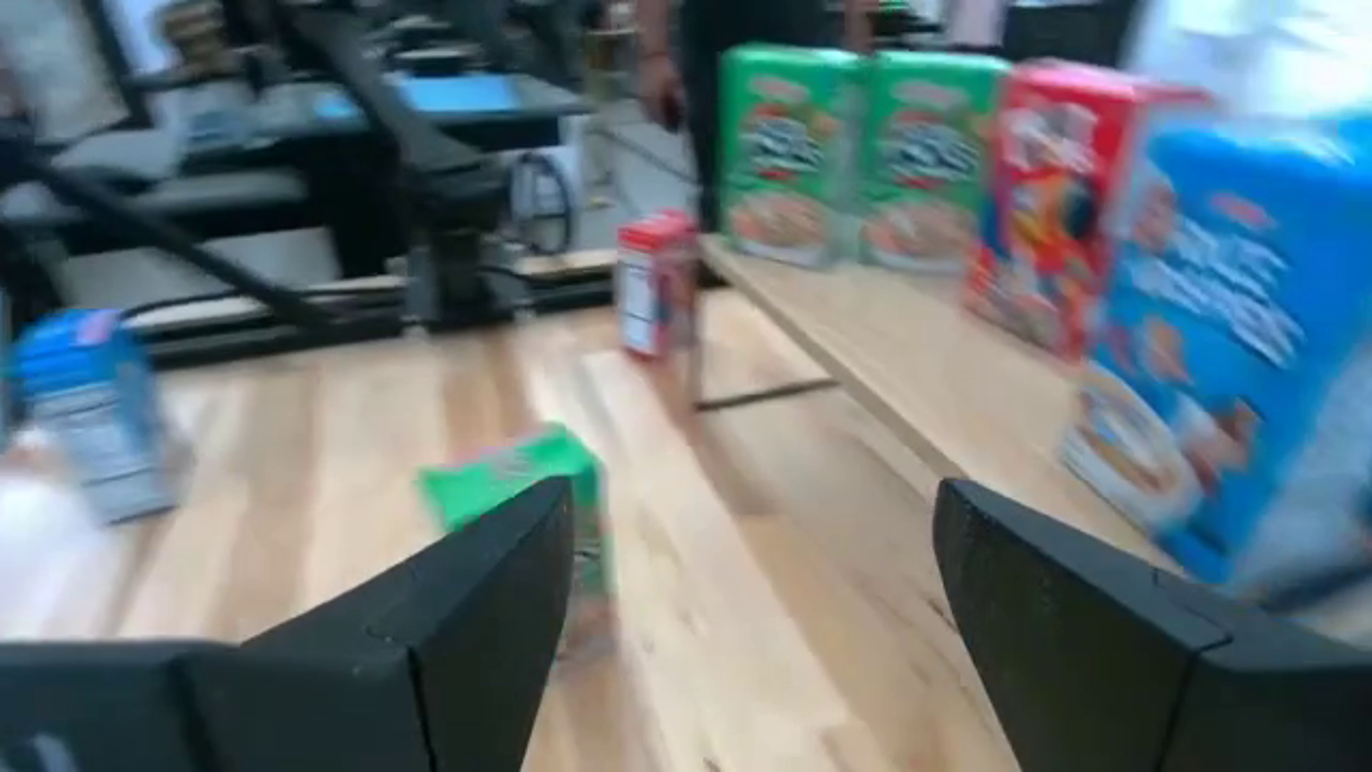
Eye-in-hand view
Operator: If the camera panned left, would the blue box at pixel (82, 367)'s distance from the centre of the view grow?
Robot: No
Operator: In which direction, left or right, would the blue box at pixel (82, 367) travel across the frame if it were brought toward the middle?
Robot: Right
